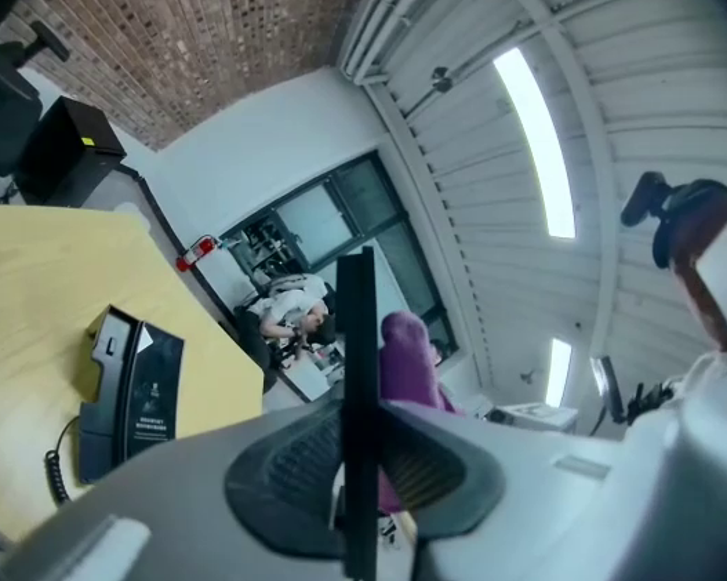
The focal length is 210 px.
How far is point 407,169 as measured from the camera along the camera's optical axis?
2261mm

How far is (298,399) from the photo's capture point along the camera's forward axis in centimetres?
233.2

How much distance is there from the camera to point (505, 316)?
95.39 inches

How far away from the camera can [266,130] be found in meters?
1.629

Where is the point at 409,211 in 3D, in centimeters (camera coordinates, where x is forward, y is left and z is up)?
(261.9, -59.7, 103.0)

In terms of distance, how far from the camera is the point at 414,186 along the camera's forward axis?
2331 mm

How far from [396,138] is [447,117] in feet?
2.094

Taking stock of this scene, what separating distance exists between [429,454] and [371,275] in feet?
0.286

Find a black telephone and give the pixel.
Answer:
[138,391]

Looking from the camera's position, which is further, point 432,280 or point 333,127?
point 432,280

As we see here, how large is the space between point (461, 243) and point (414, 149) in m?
1.266

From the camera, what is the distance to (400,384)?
0.104 meters

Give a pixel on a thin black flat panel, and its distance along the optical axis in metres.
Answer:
[355,371], 0.096 metres

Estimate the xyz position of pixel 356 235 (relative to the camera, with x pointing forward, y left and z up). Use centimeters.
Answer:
(253.8, 8.3, 68.7)

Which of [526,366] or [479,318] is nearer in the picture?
[526,366]

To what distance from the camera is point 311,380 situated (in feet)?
8.053

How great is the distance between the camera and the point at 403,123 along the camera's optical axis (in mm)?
2027

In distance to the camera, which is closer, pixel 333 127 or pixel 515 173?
pixel 515 173

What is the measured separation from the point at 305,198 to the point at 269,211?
43.6 centimetres
